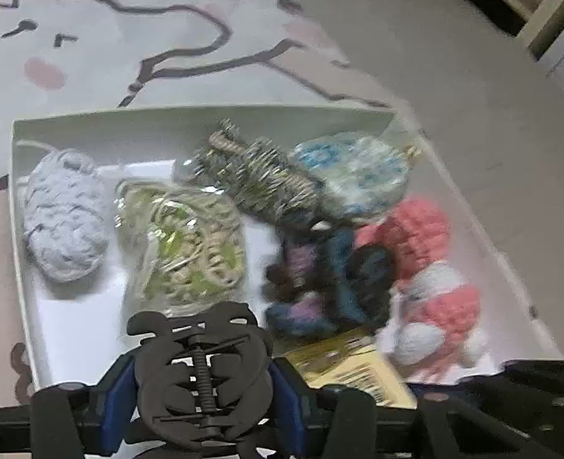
From this vantage point, how far off is the surface at (461, 256)? Answer: approx. 36.0 centimetres
From this vantage point, how far off is the surface at (83, 26)? Answer: approx. 38.4 centimetres
From this vantage point, how far off is the surface at (281, 277)? Answer: approx. 27.1 centimetres
